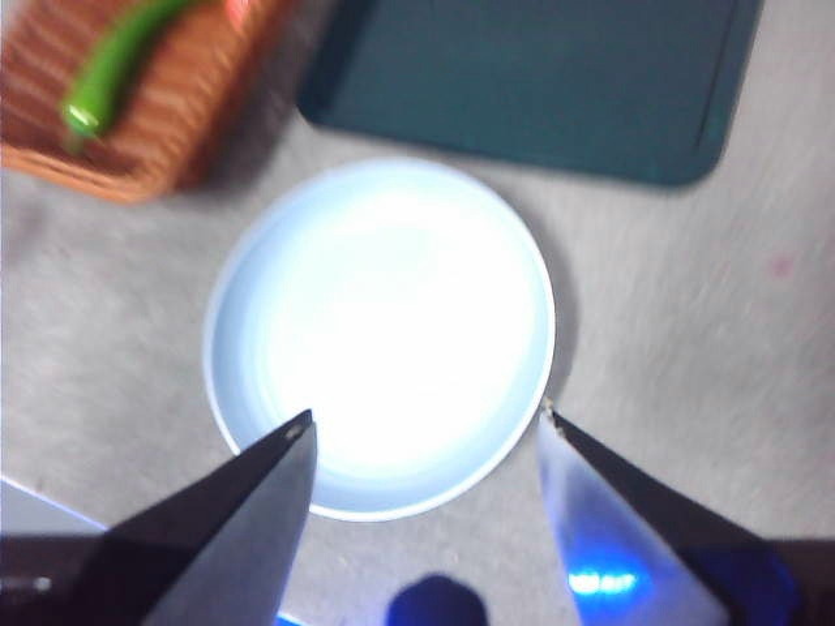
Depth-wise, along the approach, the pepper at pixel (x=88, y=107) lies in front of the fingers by 12 inches.
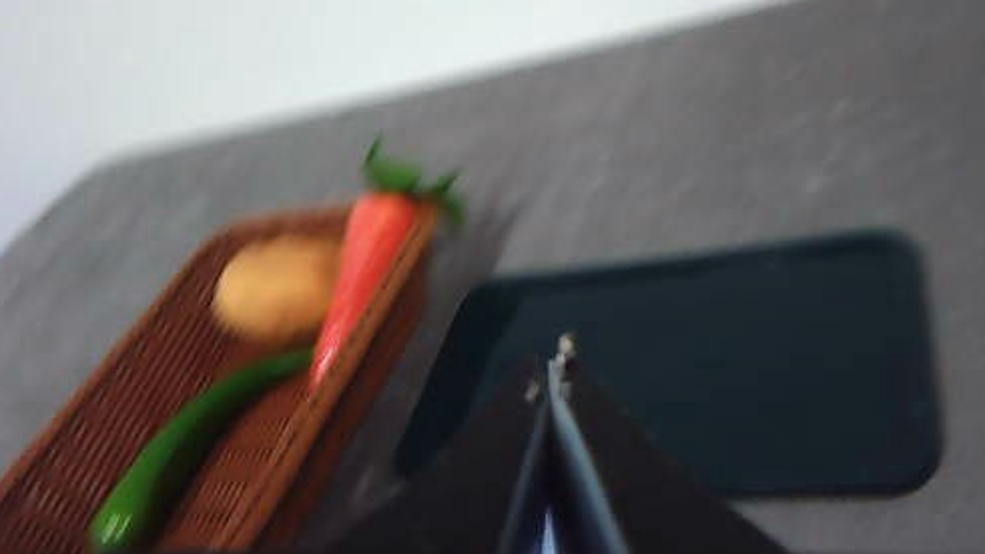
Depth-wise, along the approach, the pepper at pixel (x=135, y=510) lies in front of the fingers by 10 inches.
